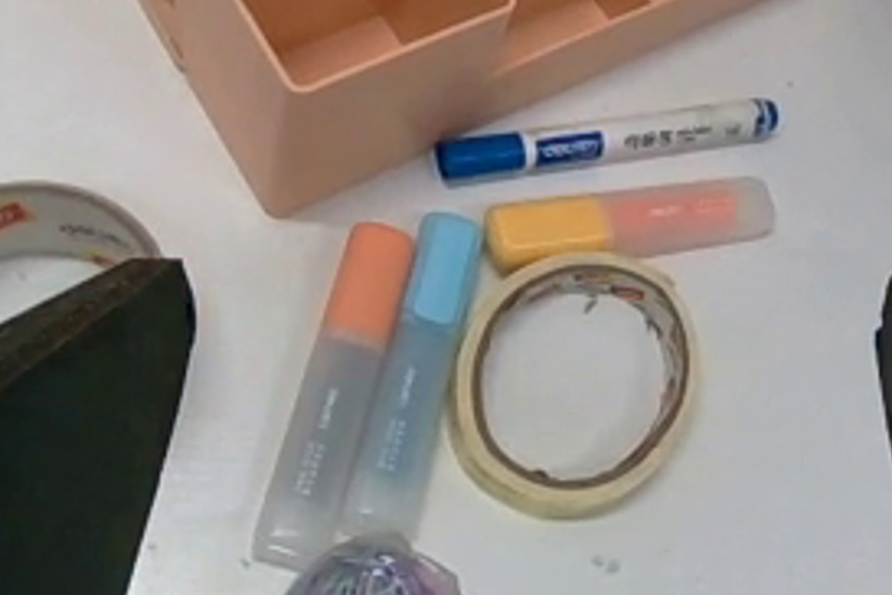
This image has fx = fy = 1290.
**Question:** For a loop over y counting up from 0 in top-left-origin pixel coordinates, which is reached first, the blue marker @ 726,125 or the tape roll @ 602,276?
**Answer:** The blue marker

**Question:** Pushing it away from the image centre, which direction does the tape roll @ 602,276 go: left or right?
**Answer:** Right

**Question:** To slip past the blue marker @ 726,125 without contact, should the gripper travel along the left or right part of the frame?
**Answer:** Left

